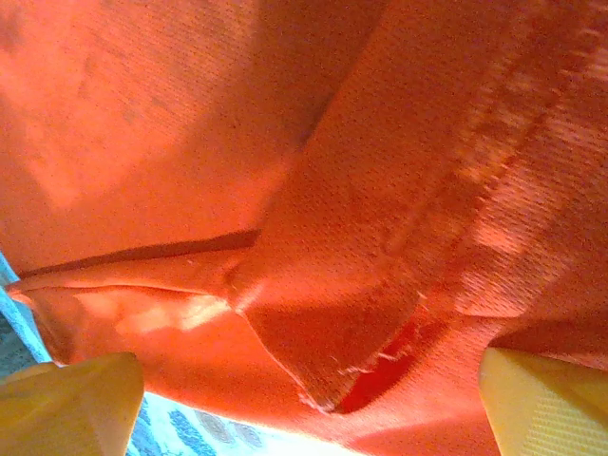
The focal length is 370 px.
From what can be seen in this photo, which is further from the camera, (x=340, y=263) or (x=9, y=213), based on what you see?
(x=9, y=213)

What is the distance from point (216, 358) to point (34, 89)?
165 millimetres

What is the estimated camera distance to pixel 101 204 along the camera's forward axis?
0.655ft

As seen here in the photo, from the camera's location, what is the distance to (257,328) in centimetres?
13.5

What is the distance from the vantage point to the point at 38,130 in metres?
0.204

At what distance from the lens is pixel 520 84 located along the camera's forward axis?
0.071 m

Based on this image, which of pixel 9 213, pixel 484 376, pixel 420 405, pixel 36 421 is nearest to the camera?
pixel 36 421

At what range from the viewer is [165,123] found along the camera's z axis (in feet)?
0.450

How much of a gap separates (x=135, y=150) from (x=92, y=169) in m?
0.047

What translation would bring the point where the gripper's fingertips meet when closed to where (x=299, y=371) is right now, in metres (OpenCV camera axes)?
(-0.004, 0.013, 0.032)

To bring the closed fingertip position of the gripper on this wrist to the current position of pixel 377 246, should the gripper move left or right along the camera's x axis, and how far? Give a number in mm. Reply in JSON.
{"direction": "right", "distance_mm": 18}

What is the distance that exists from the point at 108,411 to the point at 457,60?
105mm

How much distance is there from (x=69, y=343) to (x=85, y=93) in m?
0.275

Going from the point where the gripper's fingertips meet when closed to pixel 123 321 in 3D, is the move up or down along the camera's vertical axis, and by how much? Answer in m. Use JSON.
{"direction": "down", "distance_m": 0.026}

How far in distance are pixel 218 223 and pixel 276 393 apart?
3.27 inches

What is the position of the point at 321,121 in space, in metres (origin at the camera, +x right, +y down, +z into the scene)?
(0.004, -0.028, 0.098)

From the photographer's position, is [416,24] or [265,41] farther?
[265,41]

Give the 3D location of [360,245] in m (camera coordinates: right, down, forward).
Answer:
(0.015, 0.005, 0.104)

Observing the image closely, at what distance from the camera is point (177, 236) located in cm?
16.8

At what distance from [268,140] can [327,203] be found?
2.7cm

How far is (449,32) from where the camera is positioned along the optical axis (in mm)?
73

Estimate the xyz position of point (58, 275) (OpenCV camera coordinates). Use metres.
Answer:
(-0.189, 0.036, 0.279)

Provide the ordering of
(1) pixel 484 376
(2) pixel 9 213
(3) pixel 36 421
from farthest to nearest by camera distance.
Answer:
(2) pixel 9 213
(1) pixel 484 376
(3) pixel 36 421

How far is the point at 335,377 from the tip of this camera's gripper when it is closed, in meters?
0.029

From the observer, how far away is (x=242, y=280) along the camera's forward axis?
0.438 feet

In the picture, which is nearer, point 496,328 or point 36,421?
point 36,421

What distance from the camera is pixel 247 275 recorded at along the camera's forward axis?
13.2cm
